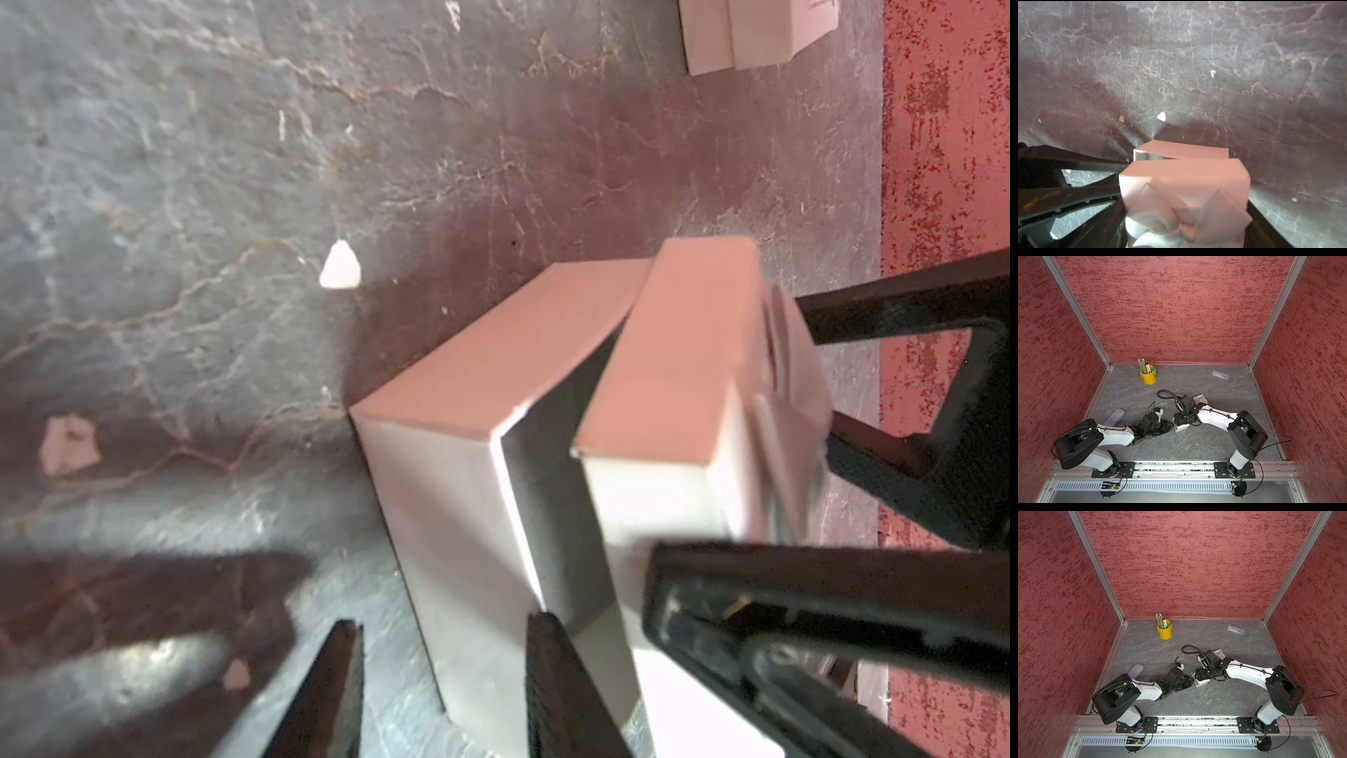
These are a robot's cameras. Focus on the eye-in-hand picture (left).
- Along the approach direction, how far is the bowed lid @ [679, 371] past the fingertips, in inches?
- Around 0.7 in
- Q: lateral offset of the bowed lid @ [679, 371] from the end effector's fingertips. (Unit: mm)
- Right by 36 mm
